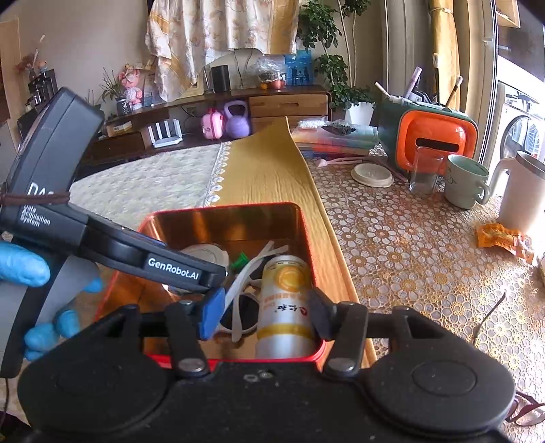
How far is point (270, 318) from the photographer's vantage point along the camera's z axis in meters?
0.18

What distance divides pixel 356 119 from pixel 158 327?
1.72 metres

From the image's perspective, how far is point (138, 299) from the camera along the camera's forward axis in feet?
0.80

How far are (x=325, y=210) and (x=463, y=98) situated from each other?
141.6 cm

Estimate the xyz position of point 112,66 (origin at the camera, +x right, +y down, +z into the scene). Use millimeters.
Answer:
(-1346, -1439, 1535)

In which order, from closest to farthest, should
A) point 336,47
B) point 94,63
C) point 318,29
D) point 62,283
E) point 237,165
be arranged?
point 62,283 < point 237,165 < point 318,29 < point 336,47 < point 94,63

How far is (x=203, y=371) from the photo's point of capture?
2.10 inches

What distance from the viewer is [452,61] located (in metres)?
0.87

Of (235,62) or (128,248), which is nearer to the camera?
(128,248)

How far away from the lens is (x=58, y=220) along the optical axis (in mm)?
91

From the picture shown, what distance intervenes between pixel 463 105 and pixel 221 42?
162.3cm

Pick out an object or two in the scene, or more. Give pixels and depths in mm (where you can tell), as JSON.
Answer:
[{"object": "yellow-and-white bottle", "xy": [286, 303], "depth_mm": 187}, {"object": "clear glass", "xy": [426, 170]}, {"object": "orange wrapper", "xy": [504, 239]}]

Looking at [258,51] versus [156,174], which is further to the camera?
[258,51]

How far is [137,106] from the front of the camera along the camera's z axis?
5.681 ft

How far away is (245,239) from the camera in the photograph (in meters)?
0.31

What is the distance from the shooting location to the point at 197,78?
5.200ft

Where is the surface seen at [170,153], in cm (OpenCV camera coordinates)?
(-26.5, -21.5, 63.6)

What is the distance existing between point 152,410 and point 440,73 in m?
1.61
